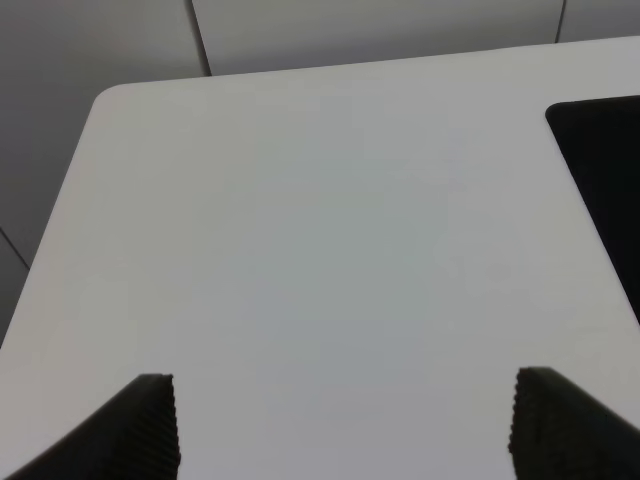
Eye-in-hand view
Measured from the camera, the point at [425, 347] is 387 millimeters away.
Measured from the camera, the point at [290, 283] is 428 millimeters away.
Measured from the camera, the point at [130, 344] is 404 millimeters away.
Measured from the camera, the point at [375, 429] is 354 millimeters away.
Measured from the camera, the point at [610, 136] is 503 millimeters away.
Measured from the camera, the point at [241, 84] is 589 millimeters away.
